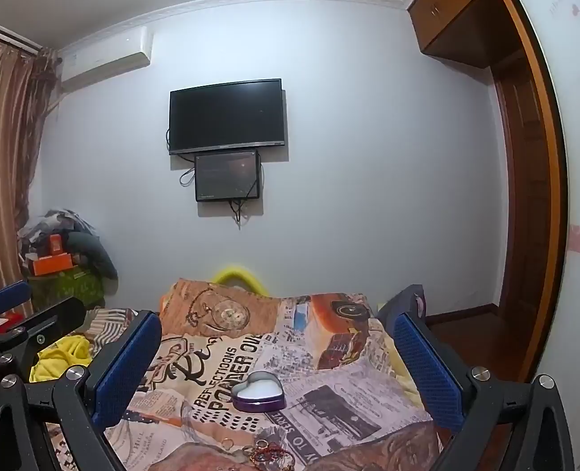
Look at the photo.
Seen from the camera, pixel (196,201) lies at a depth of 168.5 cm.
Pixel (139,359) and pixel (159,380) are 50.6 cm apart.
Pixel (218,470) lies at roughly 26.9 cm from the camera.
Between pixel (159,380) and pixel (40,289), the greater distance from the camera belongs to pixel (40,289).
